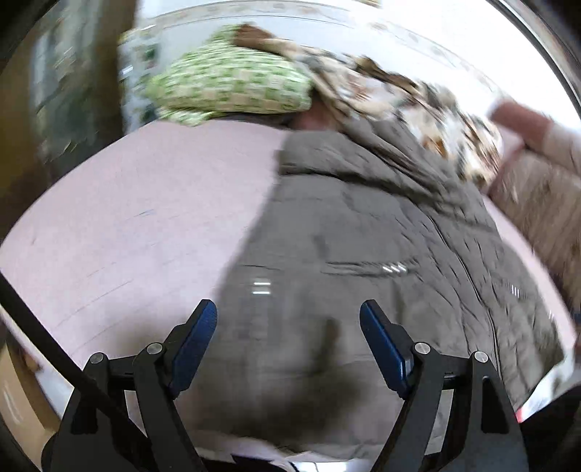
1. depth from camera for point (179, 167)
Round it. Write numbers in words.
thirty-six centimetres
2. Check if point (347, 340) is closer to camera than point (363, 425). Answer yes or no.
no
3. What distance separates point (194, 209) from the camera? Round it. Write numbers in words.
twenty-seven centimetres
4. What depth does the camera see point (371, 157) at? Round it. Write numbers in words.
thirty-five centimetres
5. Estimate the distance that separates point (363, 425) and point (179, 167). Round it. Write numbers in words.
forty-three centimetres
